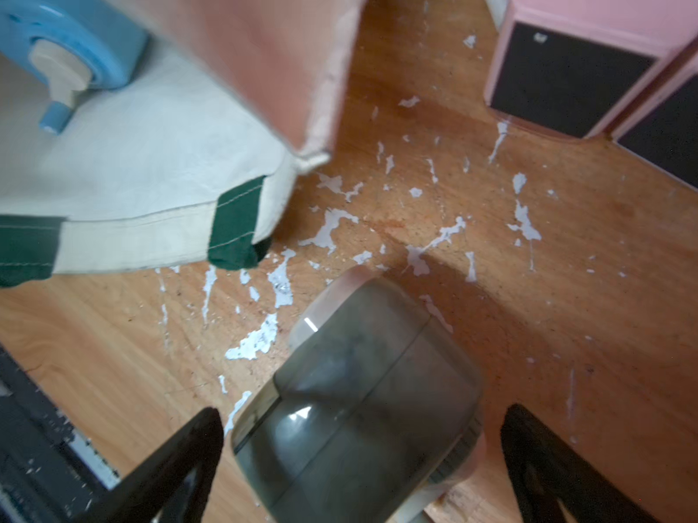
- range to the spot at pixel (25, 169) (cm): 21
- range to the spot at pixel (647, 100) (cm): 11
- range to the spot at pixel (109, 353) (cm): 21
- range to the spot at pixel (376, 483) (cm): 9
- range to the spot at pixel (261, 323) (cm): 18
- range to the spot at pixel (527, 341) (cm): 14
